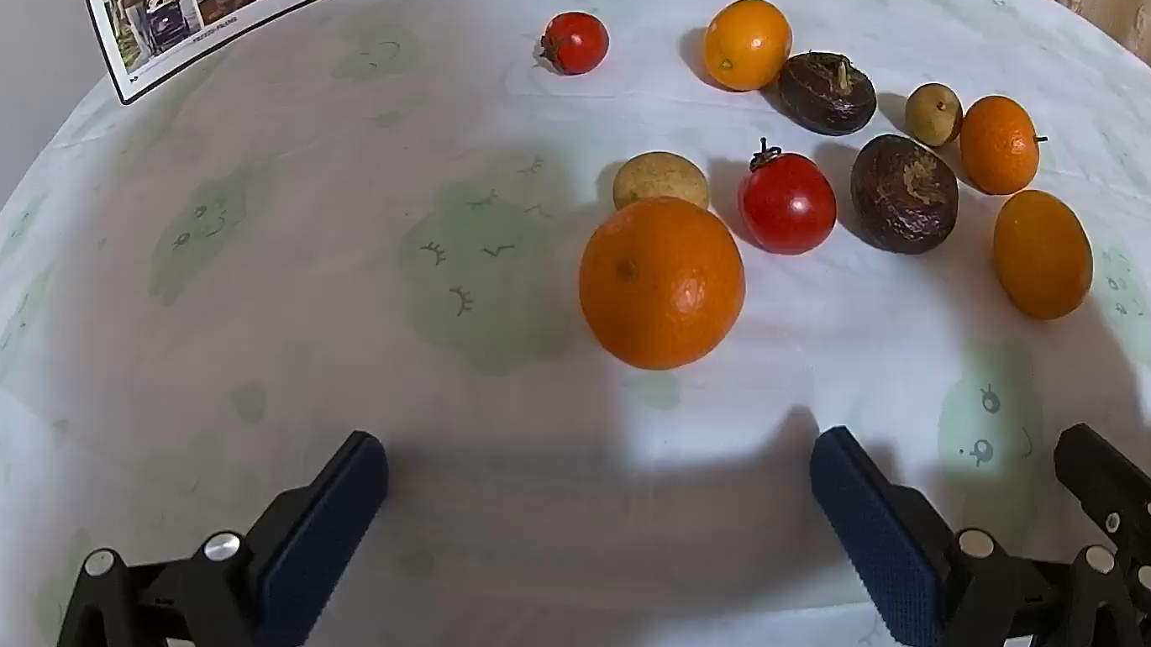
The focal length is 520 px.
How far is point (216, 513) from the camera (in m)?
0.10
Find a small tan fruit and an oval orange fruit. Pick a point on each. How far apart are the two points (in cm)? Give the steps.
Small tan fruit: pixel (653, 174), depth ≈ 13.9 cm
Oval orange fruit: pixel (662, 269), depth ≈ 10.6 cm
Gap in the image plane ≈ 2.7 cm
Depth gap = 13.9 - 10.6 = 3.3 cm
Straight-line distance = √(gap in the image plane² + depth gap²) = √(2.7² + 3.3²) = 4.3 cm
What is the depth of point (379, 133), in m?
0.18
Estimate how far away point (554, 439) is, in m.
0.12
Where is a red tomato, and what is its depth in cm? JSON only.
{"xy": [788, 204], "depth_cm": 13.3}
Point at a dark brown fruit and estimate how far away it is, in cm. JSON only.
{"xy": [905, 193], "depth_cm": 13.7}
